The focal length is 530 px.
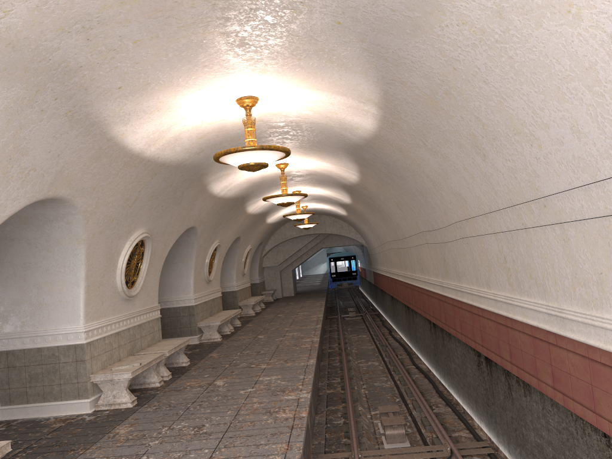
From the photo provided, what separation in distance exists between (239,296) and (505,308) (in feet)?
48.5

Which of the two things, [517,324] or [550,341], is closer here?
[550,341]

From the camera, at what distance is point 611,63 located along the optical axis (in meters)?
2.73

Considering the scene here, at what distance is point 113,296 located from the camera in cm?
861

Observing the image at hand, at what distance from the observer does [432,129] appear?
18.7 ft

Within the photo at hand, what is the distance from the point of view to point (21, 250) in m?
7.32

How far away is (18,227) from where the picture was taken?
7.01 m

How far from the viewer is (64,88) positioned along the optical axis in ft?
15.8

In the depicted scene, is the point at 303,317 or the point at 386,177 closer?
the point at 386,177

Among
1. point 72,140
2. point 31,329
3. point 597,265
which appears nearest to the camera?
point 597,265

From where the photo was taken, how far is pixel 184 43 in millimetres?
4992

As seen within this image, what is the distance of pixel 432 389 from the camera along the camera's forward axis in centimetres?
1081

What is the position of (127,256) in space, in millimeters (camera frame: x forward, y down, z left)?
(8709, 437, 2941)

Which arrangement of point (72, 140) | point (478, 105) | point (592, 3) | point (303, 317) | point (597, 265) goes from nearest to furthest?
point (592, 3) < point (597, 265) < point (478, 105) < point (72, 140) < point (303, 317)

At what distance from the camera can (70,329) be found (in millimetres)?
7541

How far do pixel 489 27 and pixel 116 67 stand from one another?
3375 mm

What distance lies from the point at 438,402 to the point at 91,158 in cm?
739

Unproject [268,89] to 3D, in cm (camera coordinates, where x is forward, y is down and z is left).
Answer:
(658, -174, 46)

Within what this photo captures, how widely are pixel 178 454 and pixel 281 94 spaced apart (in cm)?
436

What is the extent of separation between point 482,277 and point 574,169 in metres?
3.49

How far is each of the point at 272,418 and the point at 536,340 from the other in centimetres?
313

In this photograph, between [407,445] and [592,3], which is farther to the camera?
[407,445]

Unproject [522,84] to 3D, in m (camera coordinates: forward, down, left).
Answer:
(3.59, -0.98, -1.47)
